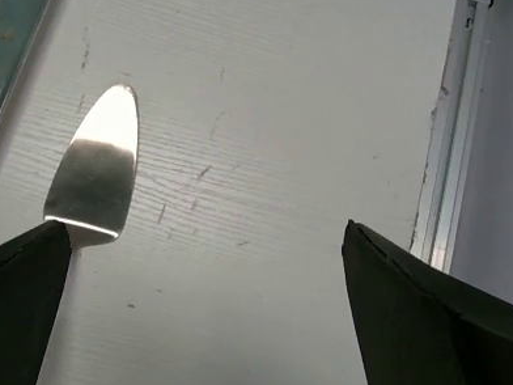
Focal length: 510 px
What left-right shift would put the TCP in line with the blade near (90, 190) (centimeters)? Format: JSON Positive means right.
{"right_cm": -9.4}
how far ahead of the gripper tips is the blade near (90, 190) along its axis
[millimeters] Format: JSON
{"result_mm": 148}
